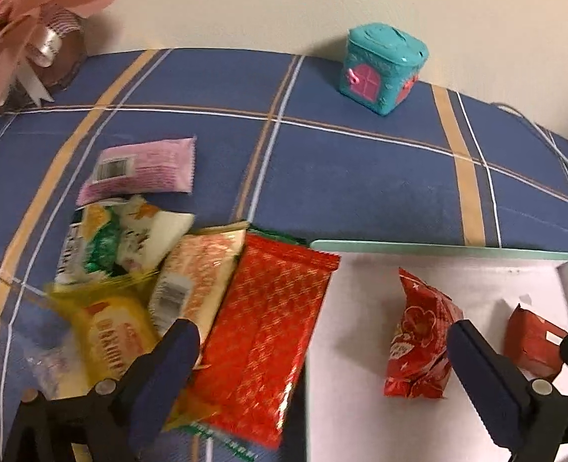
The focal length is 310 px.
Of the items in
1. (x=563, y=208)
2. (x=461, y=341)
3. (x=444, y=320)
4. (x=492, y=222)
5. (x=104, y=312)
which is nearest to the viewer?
(x=461, y=341)

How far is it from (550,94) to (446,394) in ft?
1.60

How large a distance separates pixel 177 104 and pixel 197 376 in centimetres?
28.3

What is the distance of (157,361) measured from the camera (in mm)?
81

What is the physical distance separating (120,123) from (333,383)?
0.33 m

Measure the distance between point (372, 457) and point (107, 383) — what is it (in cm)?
17.6

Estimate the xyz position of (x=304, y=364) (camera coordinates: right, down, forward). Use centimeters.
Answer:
(1.0, 7.7, 16.7)

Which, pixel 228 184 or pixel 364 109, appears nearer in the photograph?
pixel 228 184

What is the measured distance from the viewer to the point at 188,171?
0.25 m

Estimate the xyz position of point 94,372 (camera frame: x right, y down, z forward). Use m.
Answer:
(-0.093, 0.066, 0.115)

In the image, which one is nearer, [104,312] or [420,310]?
[104,312]

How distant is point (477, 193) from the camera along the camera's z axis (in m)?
0.27

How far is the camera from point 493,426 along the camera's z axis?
5.9cm

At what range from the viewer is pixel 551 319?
206 mm

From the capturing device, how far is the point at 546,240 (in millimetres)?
252

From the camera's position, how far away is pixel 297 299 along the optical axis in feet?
0.57

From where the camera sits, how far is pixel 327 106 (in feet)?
1.06
